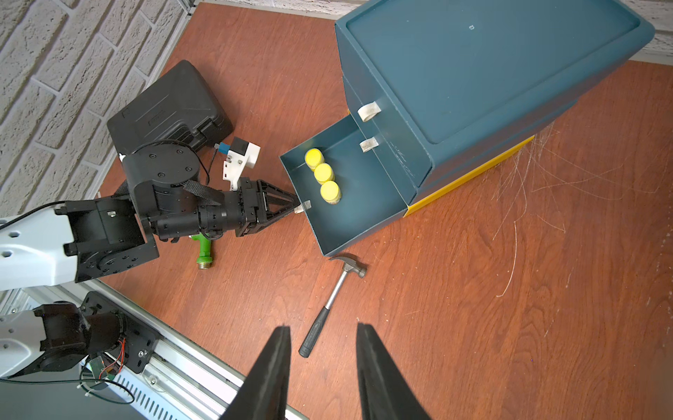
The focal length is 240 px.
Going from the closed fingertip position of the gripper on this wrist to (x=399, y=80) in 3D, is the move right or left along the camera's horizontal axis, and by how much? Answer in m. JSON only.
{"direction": "right", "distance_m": 0.070}

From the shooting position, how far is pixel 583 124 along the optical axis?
38.1 cm

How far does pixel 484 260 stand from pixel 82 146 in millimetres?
908

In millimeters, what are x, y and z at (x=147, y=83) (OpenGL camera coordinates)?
(-507, 328, -677)

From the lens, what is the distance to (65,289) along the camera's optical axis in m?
0.517

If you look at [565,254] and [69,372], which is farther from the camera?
[69,372]

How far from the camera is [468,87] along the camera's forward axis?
0.209 m

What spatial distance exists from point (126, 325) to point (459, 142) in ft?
2.034

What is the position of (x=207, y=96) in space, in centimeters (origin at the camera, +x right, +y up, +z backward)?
(-24.2, 21.1, -48.7)

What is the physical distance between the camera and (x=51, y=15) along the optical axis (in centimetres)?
48.1

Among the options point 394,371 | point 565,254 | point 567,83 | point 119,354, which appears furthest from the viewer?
point 119,354

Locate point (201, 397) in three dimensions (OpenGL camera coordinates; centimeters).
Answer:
(-21.4, -31.1, -40.9)

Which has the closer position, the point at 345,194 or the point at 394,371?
the point at 394,371

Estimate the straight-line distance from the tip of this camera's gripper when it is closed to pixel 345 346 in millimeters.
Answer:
328

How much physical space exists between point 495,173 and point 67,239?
57.5cm

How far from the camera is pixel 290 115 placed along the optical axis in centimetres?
49.8

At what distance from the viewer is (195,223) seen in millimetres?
307

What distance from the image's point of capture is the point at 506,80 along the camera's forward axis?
20.4 cm

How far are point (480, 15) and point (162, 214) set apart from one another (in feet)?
1.273

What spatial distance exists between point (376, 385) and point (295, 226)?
1.236ft

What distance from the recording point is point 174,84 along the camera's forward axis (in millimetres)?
511

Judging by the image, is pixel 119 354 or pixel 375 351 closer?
pixel 375 351

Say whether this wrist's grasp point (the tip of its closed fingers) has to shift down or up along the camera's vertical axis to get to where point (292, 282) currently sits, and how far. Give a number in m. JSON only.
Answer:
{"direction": "down", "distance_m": 0.076}

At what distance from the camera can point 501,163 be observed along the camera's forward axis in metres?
0.392

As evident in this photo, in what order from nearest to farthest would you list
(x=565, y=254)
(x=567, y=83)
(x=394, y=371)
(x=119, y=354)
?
(x=394, y=371), (x=567, y=83), (x=565, y=254), (x=119, y=354)

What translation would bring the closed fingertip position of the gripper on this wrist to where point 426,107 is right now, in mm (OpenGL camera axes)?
(91, 134, -117)

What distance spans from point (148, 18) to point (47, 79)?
28.3 centimetres
